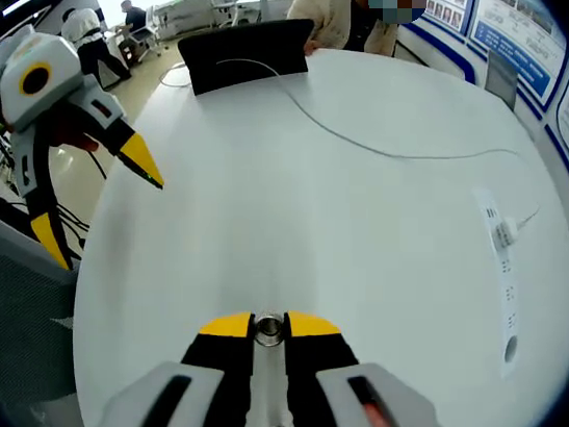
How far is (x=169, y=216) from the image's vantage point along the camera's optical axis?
0.227 metres

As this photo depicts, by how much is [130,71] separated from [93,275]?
3748 mm

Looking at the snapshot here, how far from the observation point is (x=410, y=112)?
315mm

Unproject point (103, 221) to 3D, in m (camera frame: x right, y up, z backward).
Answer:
(-0.247, -0.012, -0.224)

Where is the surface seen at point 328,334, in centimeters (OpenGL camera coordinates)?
(1.9, -5.0, -7.9)

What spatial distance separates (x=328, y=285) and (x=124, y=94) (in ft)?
9.827

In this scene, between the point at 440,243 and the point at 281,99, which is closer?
the point at 440,243

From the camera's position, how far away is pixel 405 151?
0.884 feet

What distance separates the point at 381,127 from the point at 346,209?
0.162 metres

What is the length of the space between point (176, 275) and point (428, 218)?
0.947ft

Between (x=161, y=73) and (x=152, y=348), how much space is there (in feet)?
9.667

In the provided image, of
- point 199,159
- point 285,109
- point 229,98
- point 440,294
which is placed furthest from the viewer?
point 229,98

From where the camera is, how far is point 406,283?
19.0cm

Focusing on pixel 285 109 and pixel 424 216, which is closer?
pixel 424 216

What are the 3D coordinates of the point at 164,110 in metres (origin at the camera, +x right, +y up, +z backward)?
(-0.218, 0.190, -0.328)

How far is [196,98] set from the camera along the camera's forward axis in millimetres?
339

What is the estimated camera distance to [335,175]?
250 mm

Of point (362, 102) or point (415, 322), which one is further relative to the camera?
point (362, 102)

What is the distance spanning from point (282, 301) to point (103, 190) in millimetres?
304

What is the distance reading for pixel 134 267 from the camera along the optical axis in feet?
0.650

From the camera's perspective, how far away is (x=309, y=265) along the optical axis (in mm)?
202

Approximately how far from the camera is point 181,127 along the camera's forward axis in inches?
11.80

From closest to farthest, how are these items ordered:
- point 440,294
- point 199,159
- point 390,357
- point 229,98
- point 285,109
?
point 390,357 → point 440,294 → point 199,159 → point 285,109 → point 229,98
